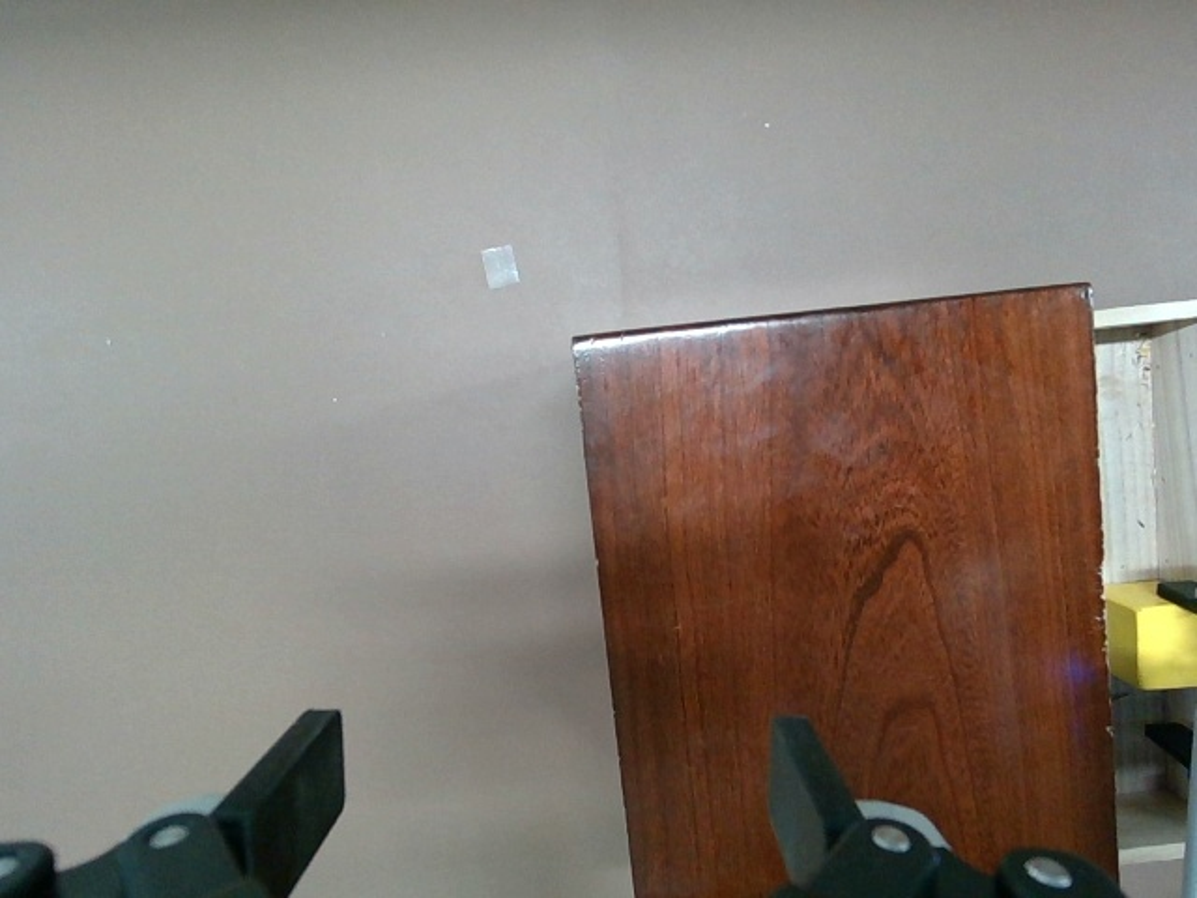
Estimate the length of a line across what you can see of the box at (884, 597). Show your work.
True size ≈ 25.2 cm
Endpoints: (605, 621), (1100, 580)
Apparent size = √((1100 - 605)² + (621 - 580)²) = 497 px
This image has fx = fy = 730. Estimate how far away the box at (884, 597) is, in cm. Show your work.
Distance = focal length × true size / apparent size = 730 × 25.2 / 497 = 37.0 cm
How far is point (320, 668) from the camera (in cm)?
58.7
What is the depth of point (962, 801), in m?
0.38
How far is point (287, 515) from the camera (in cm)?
57.6
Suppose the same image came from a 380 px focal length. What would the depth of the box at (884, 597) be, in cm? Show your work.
Distance = focal length × true size / apparent size = 380 × 25.2 / 497 = 19.3 cm
